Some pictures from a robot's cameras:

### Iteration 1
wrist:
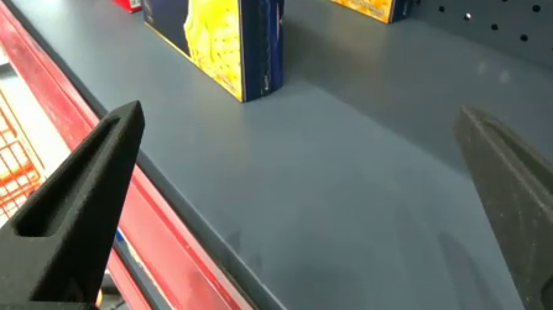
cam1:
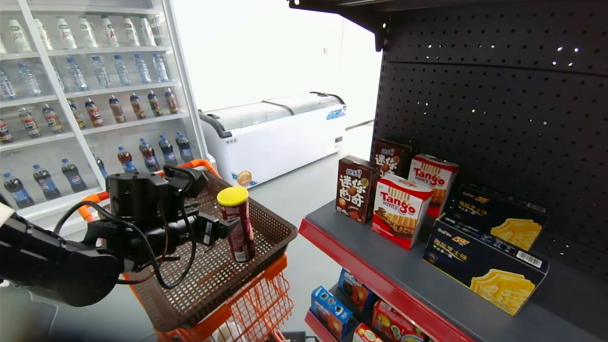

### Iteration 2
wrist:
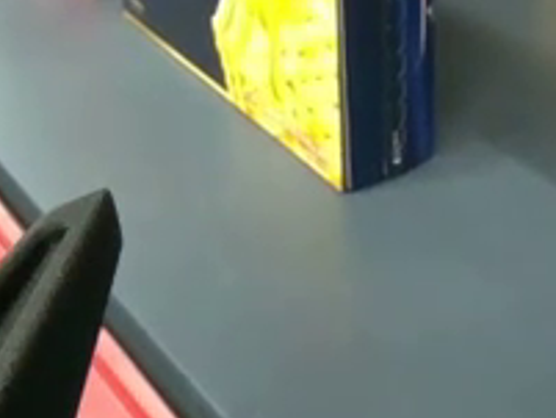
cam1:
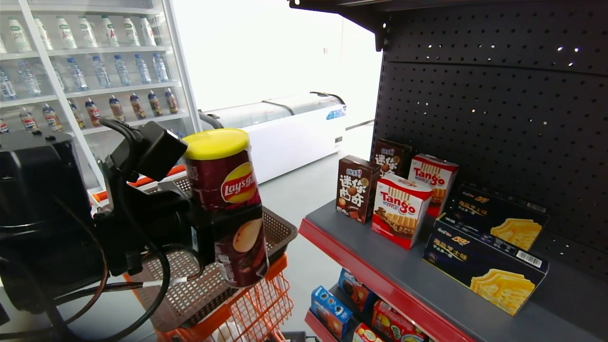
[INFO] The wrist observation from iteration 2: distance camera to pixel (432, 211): 0.251 m.
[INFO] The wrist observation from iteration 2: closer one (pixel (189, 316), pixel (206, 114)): Pixel (189, 316).
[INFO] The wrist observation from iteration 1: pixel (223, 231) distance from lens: 0.190 m.
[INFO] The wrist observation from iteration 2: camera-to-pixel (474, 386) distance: 0.202 m.
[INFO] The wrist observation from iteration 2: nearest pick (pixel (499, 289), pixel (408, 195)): Pixel (499, 289).
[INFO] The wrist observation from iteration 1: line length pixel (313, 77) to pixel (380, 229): 0.128 m.
